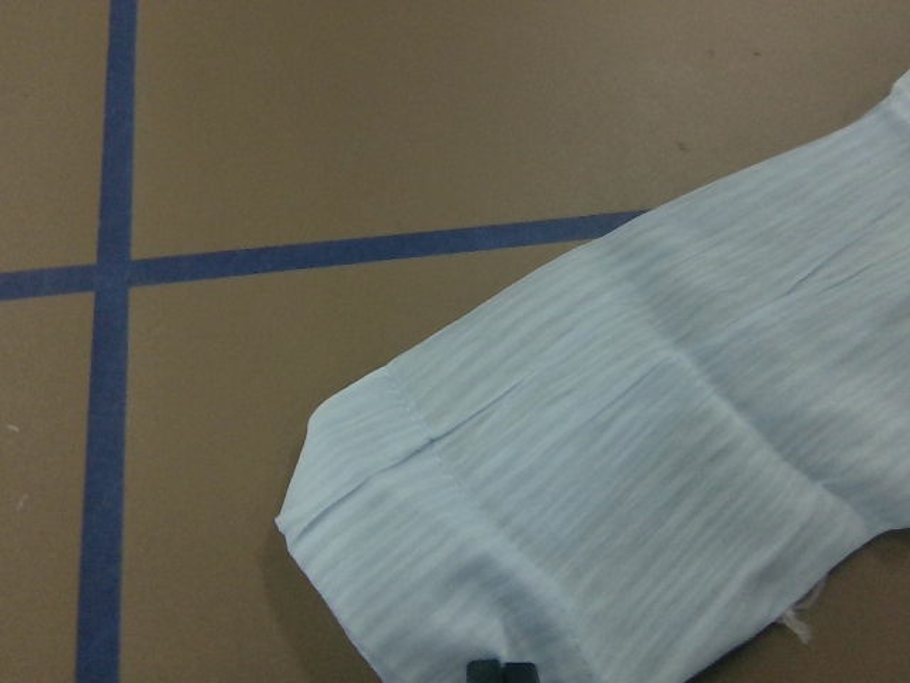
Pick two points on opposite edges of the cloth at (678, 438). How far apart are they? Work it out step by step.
Real span ≈ 12.2 cm
Endpoints: (565, 256), (784, 610)
Span in pixels = √((784 − 565)² + (610 − 256)²) = 416 px
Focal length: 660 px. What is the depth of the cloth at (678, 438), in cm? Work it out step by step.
Depth = focal length × real span ÷ span in pixels = 660 × 12.2 ÷ 416 = 19.4 cm
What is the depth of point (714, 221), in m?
0.235
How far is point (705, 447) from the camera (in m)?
0.196
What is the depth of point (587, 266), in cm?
22.1
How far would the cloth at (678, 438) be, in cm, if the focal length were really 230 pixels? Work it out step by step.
Depth = focal length × real span ÷ span in pixels = 230 × 12.2 ÷ 416 = 6.7 cm
